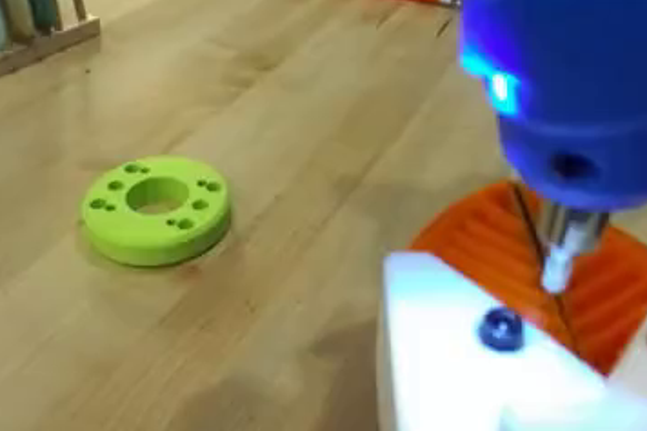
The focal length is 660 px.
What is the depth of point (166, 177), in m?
0.425
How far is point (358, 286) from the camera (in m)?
0.387
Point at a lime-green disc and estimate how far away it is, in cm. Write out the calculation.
Position in the image: (159, 213)
Edge pixels: (80, 211), (229, 211)
Size in the image = 229 - 80 = 149 px
Physical size ≈ 8.7 cm
Distance = focal length * physical size / size in the image = 660 * 8.7 / 149 = 38.5 cm
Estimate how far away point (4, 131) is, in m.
0.490
